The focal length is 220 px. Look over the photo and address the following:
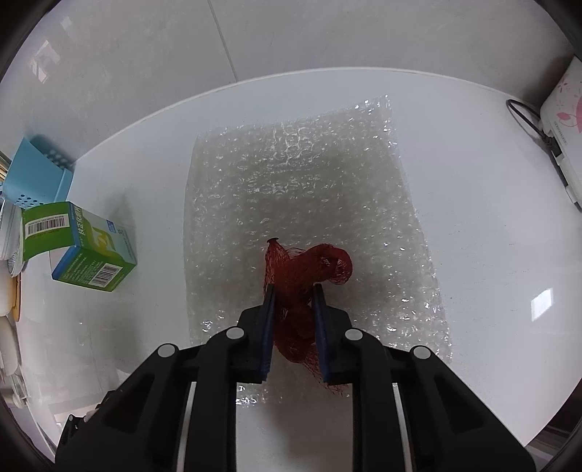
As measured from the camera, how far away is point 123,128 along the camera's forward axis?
217 millimetres

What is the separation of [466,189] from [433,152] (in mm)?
45

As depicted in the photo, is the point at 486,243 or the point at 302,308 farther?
the point at 486,243

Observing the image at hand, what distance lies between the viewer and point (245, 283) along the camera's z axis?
0.493 ft

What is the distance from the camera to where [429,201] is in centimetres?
15.5

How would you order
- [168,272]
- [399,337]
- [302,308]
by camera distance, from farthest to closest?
[168,272] > [399,337] > [302,308]

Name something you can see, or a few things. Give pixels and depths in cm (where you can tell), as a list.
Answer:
- bubble wrap sheet (298, 189): 16.4 cm
- white floral appliance (564, 120)
- red mesh net (309, 269)

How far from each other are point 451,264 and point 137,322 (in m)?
0.263

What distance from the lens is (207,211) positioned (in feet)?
0.549

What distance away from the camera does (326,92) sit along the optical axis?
0.193 metres

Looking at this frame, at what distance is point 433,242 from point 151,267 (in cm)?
22.8

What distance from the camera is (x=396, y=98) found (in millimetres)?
185

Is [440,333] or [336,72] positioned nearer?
[440,333]

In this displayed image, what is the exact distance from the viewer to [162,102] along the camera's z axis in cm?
20.4

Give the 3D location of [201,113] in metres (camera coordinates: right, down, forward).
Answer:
(-0.103, -0.135, 0.202)

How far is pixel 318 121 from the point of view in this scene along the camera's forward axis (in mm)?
181

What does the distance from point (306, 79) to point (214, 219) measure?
178mm

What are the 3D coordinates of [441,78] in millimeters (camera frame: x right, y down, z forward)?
(193, -210, 194)
